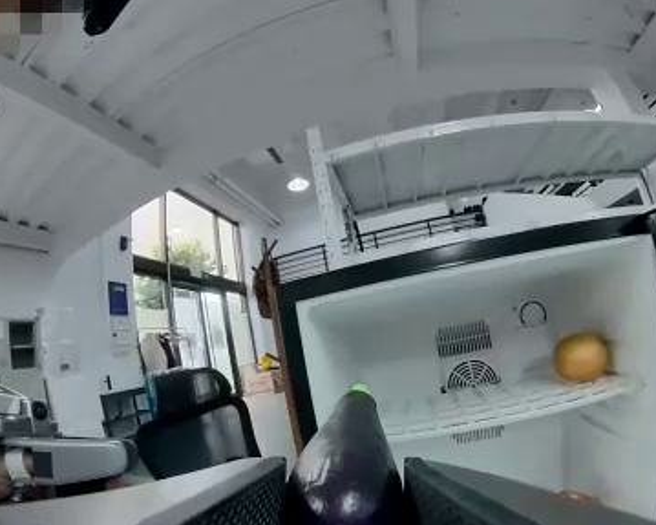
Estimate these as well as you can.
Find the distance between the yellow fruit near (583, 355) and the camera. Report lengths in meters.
0.236 meters

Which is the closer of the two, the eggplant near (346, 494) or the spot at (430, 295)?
The eggplant near (346, 494)

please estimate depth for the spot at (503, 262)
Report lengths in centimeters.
22.1 centimeters

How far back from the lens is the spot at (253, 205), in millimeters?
6292 millimeters

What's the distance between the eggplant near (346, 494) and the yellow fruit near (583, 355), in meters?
0.339 meters

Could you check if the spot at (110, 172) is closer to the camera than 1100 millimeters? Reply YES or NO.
NO

